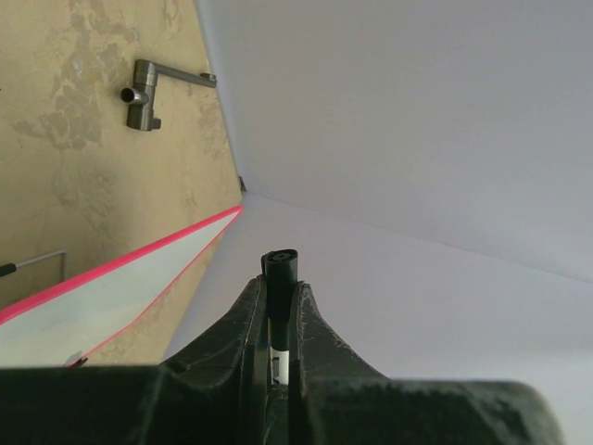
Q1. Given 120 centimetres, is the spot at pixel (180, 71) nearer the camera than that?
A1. yes

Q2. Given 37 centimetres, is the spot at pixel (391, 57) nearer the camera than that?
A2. no

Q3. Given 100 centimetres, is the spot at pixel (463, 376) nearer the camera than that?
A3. yes

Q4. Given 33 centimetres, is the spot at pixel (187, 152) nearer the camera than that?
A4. no

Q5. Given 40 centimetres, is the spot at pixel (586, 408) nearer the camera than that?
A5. no

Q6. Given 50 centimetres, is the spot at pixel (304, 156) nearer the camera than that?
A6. no

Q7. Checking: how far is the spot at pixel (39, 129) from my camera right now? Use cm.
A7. 40.4 centimetres

